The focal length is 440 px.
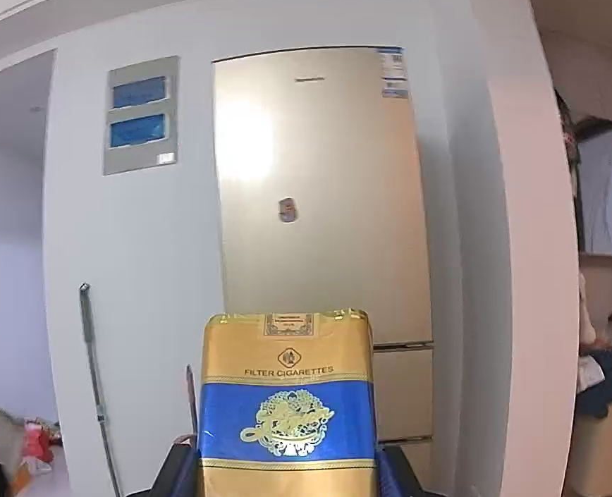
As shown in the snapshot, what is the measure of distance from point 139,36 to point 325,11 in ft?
2.702

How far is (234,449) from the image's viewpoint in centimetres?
10.7

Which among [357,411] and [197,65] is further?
[197,65]

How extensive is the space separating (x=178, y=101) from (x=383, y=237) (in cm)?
110.2

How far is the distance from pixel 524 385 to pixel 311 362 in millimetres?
1203

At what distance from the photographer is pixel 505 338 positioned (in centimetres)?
116.4

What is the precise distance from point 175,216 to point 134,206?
0.619 ft

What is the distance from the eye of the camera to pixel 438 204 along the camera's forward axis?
5.320 ft

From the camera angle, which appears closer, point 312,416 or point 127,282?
point 312,416

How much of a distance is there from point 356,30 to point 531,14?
2.469 feet

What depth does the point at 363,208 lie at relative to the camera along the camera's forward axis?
108.6cm

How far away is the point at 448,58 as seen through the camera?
1.512m

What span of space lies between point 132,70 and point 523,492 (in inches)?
86.39

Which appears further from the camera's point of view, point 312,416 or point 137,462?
point 137,462

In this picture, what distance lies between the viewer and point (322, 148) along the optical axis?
110.5 centimetres

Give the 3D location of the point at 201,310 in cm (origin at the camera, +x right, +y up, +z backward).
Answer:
(-39.5, -22.8, -159.3)

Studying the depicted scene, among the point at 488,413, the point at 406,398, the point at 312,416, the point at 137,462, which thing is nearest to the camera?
the point at 312,416

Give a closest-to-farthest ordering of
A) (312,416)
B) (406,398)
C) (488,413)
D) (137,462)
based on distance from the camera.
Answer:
(312,416)
(406,398)
(488,413)
(137,462)

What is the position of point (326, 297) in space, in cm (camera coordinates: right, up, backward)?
(5.0, -12.1, -106.7)

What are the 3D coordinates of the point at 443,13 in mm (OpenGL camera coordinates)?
(532, 945, -1456)

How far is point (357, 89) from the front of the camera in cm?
111.7

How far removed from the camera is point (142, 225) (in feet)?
5.372

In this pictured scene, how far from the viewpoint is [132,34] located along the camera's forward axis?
1736 millimetres
